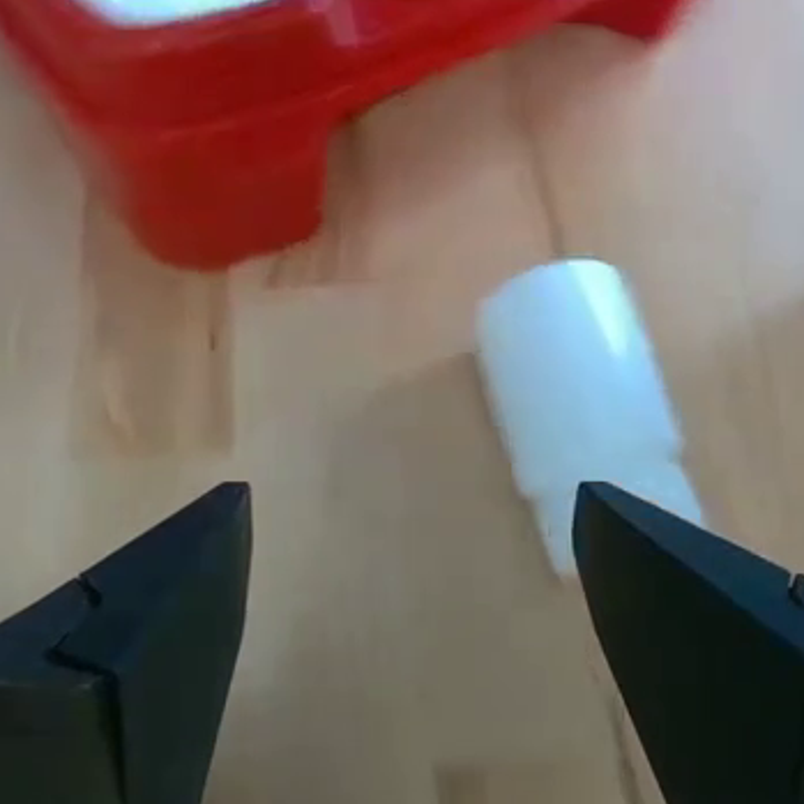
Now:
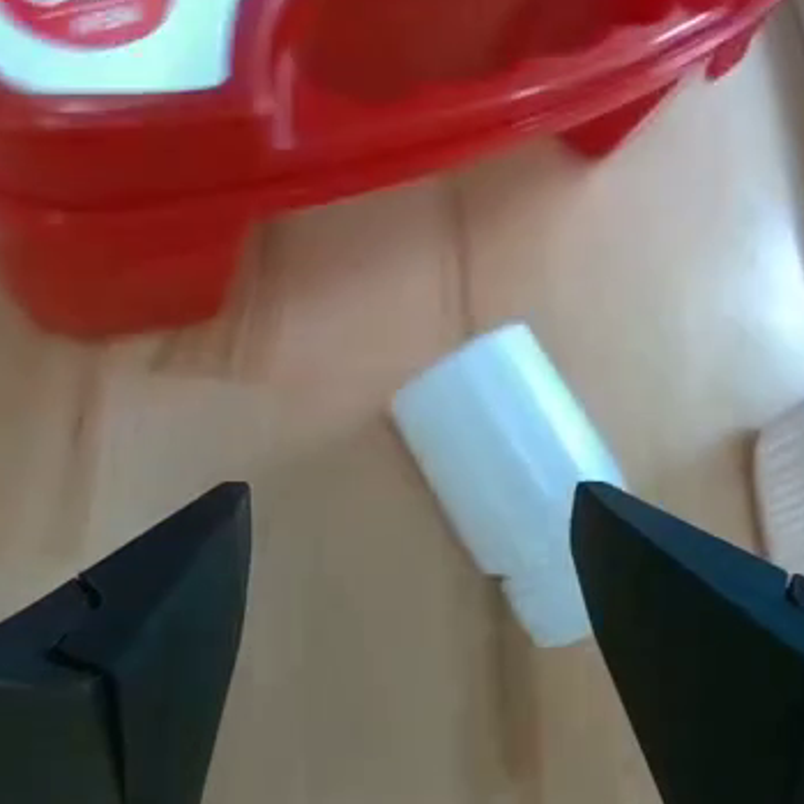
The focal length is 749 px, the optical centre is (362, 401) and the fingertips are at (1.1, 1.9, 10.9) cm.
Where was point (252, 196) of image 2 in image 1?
[321, 99]
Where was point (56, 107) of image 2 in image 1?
[158, 34]
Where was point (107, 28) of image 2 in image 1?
out of view
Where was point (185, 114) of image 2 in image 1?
[257, 22]
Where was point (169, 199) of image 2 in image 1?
[257, 104]
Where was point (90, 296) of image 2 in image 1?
[202, 223]
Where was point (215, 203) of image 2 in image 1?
[290, 110]
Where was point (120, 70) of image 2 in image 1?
out of view
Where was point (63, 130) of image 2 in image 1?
[165, 54]
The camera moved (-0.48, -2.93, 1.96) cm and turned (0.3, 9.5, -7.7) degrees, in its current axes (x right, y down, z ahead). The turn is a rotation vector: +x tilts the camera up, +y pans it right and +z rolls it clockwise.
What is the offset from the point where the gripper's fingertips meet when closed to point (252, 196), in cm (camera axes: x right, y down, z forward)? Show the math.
Same point in image 1: (321, 99)
Lens distortion: small
Corrected for the turn = (321, 99) rotated by (-0.3, -9.5, 7.7) degrees = (237, 87)
Shift in y = 87 - 196 = -109 px
Pixels from centre = 87 - 401 = -314 px
Depth = (focal length * move down - pixels from centre * move ahead) / shift = (749 * (-2.93) - (-314) * 1.96) / (-109) = (-2194.57 - (-615.44)) / (-109) = -1579.13 / (-109) = 14.5 cm
Right of the camera = (x - centre x) * depth / focal length = (252 - 362) * 14.5 / 749 = -2.1 cm
Down from the camera = (y - centre y) * depth / focal length = (196 - 401) * 14.5 / 749 = -4.0 cm
From the fingertips = (right, down, depth) - fingertips = (-2.1, -4.0, 14.5) - (1.1, 1.9, 10.9) = (-3.2, -5.9, 3.6) cm
Between the fingers? no
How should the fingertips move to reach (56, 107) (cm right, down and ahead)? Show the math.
Same point in image 1: (158, 34)
Lens distortion: small
Corrected for the turn = (158, 34) rotated by (-0.3, -9.5, 7.7) degrees = (73, -15)
Shift in y = -15 - 107 = -122 px
Pixels from centre = -15 - 401 = -416 px
Depth = (focal length * move down - pixels from centre * move ahead) / shift = (749 * (-2.93) - (-416) * 1.96) / (-122) = (-2194.57 - (-815.36)) / (-122) = -1379.21 / (-122) = 11.3 cm
Right of the camera = (x - centre x) * depth / focal length = (56 - 362) * 11.3 / 749 = -4.6 cm
Down from the camera = (y - centre y) * depth / focal length = (107 - 401) * 11.3 / 749 = -4.4 cm
From the fingertips = (right, down, depth) - fingertips = (-4.6, -4.4, 11.3) - (1.1, 1.9, 10.9) = (-5.7, -6.3, 0.4) cm
Between the fingers? no
